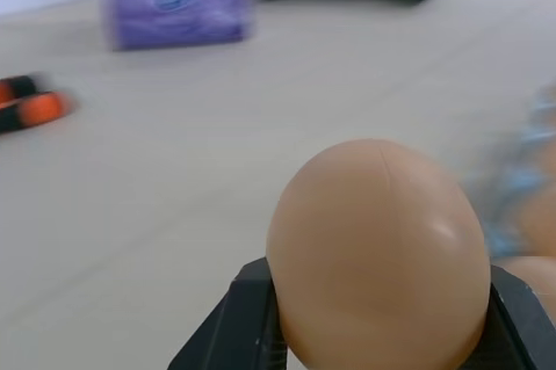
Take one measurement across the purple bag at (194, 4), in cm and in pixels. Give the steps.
Real size ≈ 12.0 cm
Edge pixels: (106, 4), (251, 4)
Size in pixels = 251 - 106 = 145 px
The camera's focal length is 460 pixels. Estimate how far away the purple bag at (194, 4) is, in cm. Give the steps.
Distance = focal length * real size / size in pixels = 460 * 12.0 / 145 = 38.1 cm
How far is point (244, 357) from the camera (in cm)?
6.4
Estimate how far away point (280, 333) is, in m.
0.078
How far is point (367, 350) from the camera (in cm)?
7.1
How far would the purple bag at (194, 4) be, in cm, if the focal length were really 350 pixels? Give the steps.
Distance = focal length * real size / size in pixels = 350 * 12.0 / 145 = 29.0 cm
